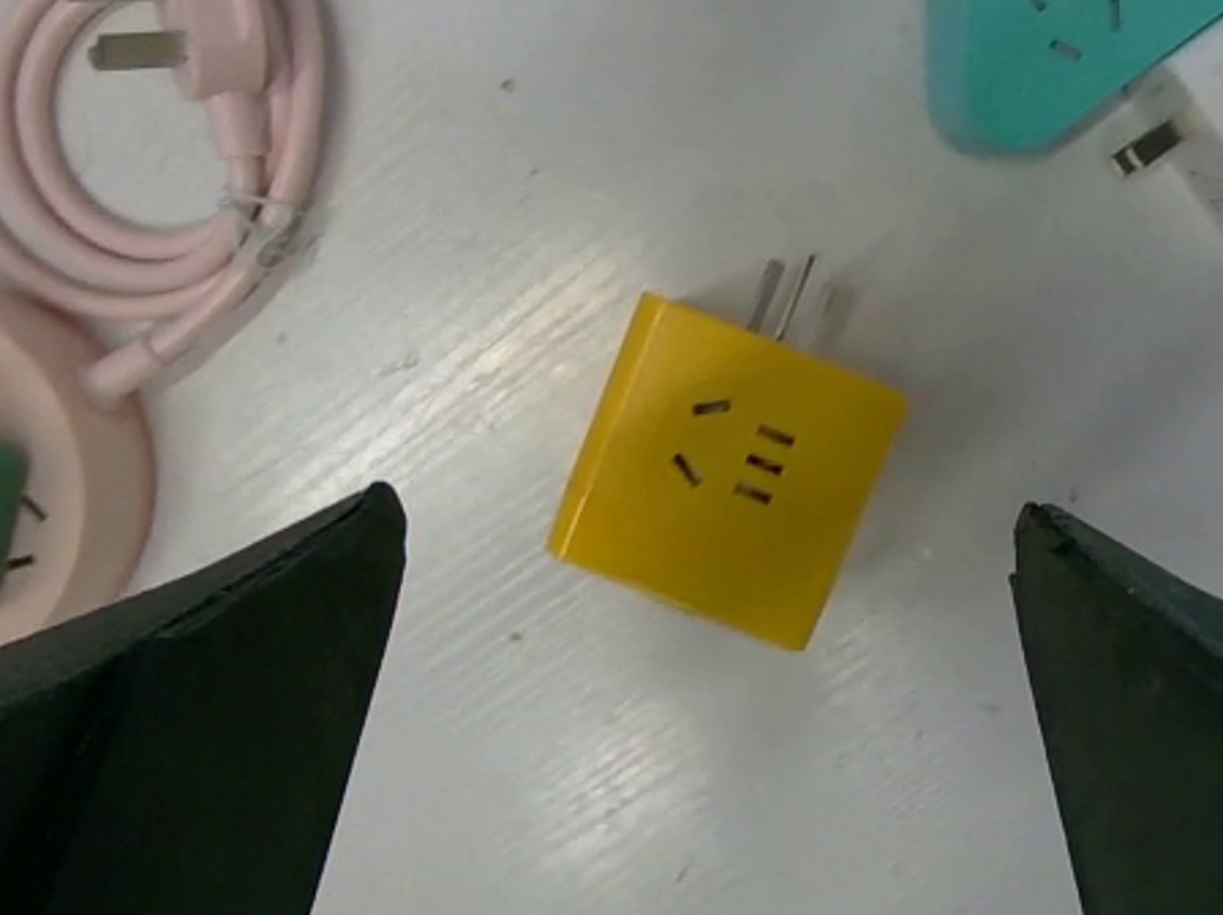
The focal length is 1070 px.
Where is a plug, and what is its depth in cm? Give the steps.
Pixel: (717, 491)
Edge pixels: (607, 380), (872, 488)
Size in pixels = √((872 - 607)² + (488 - 380)²) = 286 px
Physical size ≈ 5.8 cm
Distance = focal length × physical size / size in pixels = 1070 × 5.8 / 286 = 21.7 cm
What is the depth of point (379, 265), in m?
0.275
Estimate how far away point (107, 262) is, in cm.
26.7
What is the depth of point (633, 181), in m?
0.272
